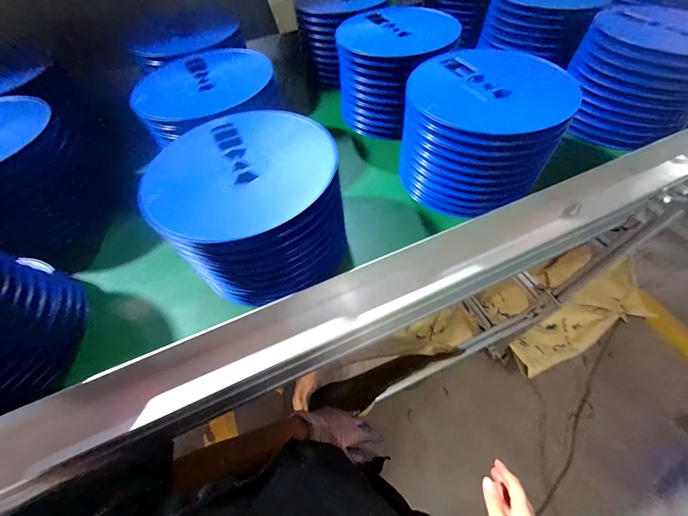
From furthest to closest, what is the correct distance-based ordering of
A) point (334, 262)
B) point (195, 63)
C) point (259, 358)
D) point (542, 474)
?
point (542, 474)
point (195, 63)
point (334, 262)
point (259, 358)

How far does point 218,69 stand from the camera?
1.252 ft

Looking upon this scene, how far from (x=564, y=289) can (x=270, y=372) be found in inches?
39.00

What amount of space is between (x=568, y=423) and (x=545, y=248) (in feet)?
4.41

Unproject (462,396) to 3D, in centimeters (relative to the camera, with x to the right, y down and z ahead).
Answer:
(55.4, 64.9, 136.3)

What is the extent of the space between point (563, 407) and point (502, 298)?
55.2 centimetres

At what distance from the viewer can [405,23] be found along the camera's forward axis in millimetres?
429

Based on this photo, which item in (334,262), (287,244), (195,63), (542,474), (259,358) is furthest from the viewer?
(542,474)

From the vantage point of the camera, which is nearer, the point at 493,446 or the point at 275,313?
the point at 275,313

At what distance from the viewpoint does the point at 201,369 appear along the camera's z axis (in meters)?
0.29

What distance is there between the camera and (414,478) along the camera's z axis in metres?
1.03

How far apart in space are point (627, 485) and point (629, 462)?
0.09 metres

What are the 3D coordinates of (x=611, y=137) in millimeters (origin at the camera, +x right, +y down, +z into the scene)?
(407, -184, 445)

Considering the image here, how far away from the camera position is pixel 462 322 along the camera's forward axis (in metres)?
1.50

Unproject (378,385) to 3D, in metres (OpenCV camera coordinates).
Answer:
(0.090, 0.335, 0.768)

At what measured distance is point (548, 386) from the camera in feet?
4.39

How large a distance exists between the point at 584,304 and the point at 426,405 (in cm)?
100.6

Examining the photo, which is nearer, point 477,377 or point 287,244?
point 287,244

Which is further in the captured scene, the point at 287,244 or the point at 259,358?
the point at 259,358

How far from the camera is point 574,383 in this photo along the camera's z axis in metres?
1.32

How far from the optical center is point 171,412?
0.26m

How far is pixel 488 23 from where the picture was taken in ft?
1.70

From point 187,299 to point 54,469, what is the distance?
0.553 feet
